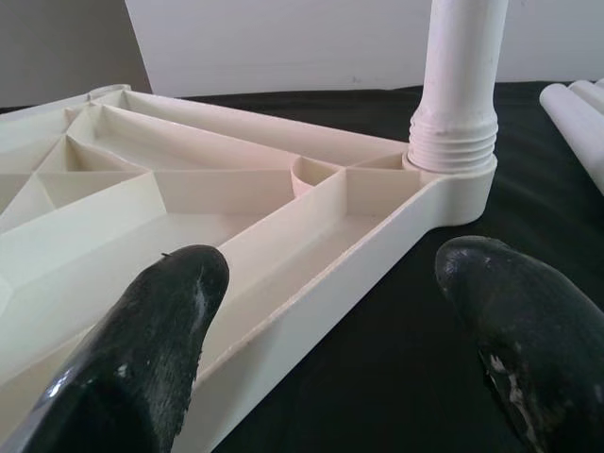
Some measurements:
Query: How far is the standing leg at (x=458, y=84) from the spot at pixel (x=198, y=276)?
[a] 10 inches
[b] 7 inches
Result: b
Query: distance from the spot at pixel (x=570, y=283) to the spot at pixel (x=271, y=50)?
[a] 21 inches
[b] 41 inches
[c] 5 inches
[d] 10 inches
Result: a
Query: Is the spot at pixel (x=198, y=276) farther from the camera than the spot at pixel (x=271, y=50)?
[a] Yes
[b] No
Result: b
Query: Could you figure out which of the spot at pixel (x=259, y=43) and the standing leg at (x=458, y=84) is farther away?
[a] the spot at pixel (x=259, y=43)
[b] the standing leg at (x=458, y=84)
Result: a
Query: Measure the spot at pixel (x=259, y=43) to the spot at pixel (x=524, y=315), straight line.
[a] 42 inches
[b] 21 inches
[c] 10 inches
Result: b
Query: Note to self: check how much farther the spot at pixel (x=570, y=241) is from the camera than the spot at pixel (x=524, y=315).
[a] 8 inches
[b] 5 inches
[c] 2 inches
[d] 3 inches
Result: b
